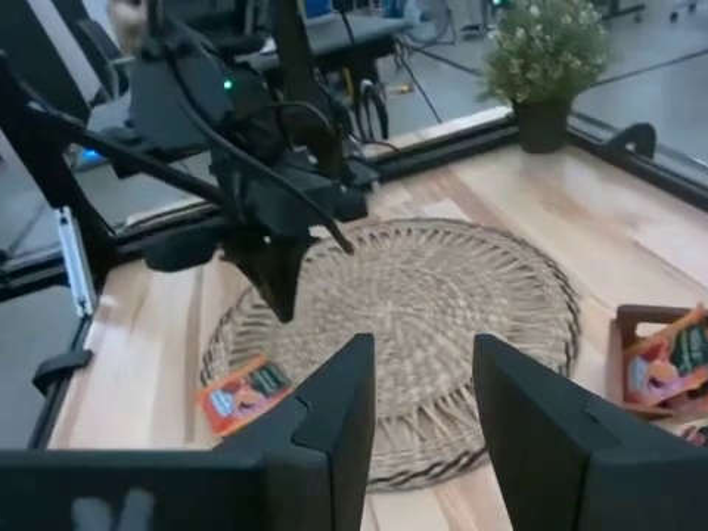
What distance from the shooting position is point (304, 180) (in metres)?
0.353

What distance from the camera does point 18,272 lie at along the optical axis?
0.744 m

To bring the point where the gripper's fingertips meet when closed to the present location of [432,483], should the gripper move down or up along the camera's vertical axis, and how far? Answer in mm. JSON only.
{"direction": "down", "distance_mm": 135}

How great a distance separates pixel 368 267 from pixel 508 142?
0.374m

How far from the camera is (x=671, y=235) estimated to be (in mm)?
501

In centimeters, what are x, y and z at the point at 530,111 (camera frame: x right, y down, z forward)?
(25.5, -22.3, 68.1)

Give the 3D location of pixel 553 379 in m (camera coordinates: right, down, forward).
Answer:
(0.034, 0.019, 0.079)

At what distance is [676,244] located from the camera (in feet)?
1.592

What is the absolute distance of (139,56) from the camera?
0.294 meters

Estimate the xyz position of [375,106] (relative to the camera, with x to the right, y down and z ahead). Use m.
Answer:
(0.071, -0.508, 1.543)

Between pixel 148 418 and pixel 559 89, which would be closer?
pixel 148 418

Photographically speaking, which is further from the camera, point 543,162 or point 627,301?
point 543,162

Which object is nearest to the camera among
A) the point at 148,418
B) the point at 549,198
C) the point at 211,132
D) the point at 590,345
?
the point at 211,132

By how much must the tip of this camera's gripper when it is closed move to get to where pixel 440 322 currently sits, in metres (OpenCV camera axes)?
(0.068, 0.036, 0.355)

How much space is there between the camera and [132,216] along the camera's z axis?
83.3 cm

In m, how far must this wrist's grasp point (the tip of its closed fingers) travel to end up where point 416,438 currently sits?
0.281

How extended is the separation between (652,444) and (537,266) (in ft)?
1.545

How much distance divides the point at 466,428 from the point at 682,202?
1.325 feet

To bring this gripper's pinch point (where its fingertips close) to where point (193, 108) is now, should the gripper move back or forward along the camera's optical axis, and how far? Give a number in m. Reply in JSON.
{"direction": "forward", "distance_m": 0.189}

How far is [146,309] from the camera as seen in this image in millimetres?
610

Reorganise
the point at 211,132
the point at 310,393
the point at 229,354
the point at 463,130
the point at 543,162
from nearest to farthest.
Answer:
the point at 310,393
the point at 211,132
the point at 229,354
the point at 543,162
the point at 463,130

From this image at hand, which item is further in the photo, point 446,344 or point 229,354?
point 229,354

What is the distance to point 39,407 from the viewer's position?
514 mm

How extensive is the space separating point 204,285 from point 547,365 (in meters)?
0.427

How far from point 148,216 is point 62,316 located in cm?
21.4

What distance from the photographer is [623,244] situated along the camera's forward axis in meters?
0.505

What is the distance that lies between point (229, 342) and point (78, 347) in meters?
0.199
